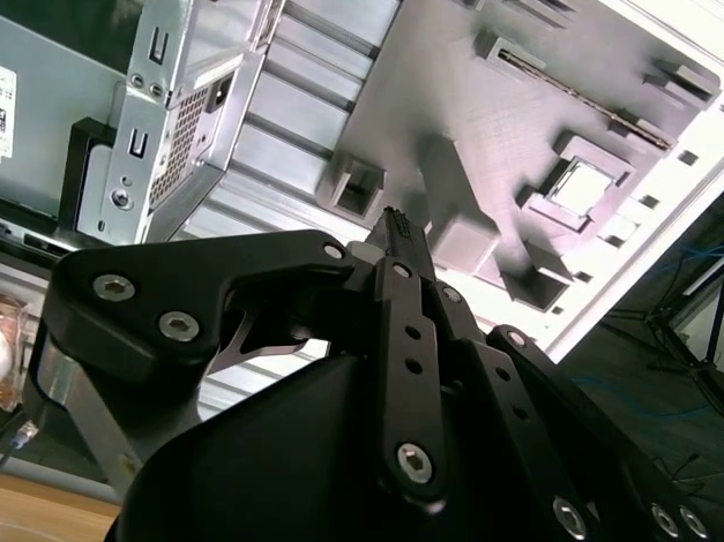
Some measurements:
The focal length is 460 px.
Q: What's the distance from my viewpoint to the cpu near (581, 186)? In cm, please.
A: 33.6
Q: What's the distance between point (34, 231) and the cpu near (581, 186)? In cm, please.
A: 33.9
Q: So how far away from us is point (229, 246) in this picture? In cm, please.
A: 10.1
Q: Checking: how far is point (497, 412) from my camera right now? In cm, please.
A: 8.5
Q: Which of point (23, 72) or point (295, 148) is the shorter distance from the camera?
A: point (23, 72)
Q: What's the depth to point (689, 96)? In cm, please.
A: 28.8
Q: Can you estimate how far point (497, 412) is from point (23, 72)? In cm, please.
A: 20.7
